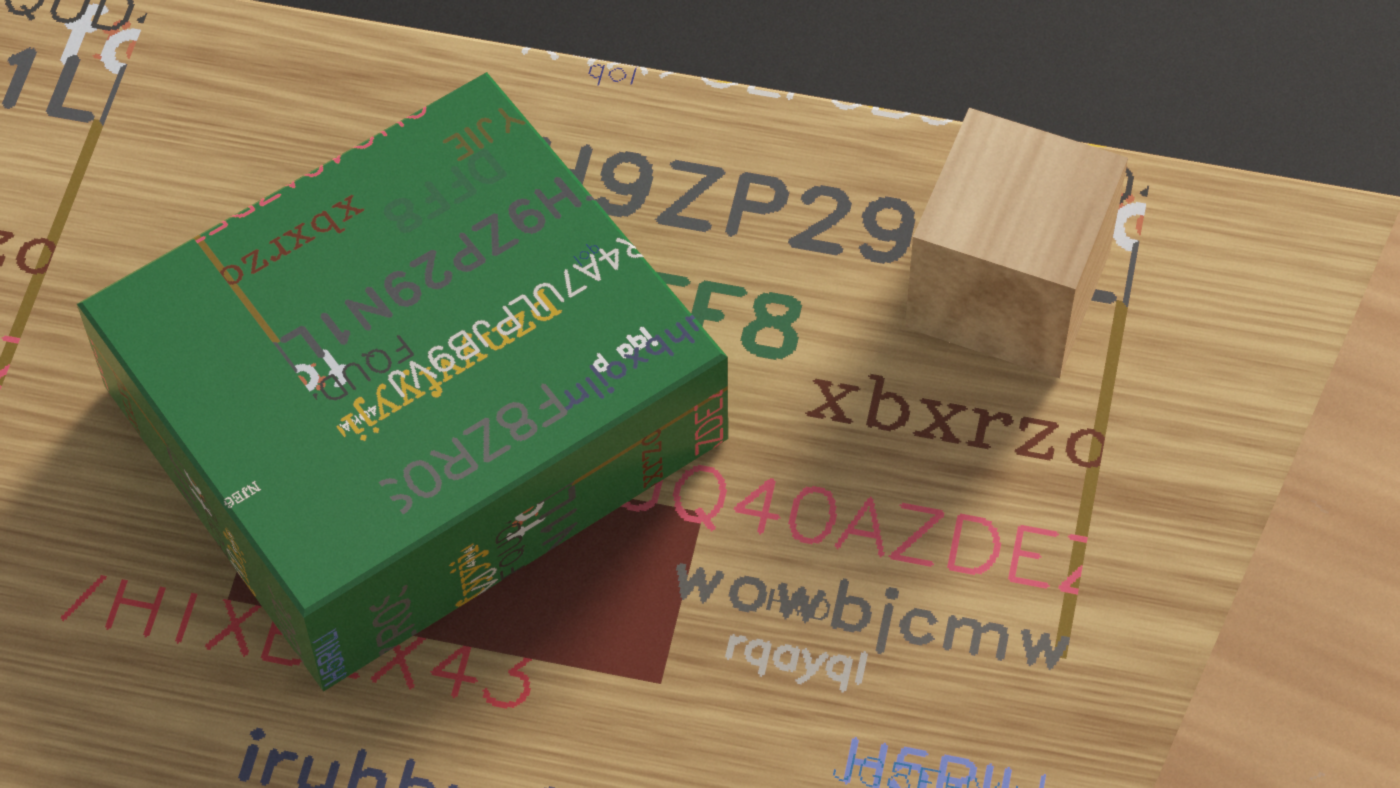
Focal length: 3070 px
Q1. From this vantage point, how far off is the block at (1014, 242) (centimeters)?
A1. Roughly 51 centimetres.

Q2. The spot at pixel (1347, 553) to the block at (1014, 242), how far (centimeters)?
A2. Roughly 8 centimetres.

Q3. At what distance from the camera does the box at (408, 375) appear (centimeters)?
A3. Roughly 50 centimetres.

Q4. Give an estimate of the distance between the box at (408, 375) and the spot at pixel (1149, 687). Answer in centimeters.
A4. Roughly 13 centimetres.

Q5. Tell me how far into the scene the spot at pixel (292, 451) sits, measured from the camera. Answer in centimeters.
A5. Roughly 49 centimetres.

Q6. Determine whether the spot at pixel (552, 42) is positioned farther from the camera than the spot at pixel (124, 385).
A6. Yes.

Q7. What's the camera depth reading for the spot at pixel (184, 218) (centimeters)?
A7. Roughly 55 centimetres.

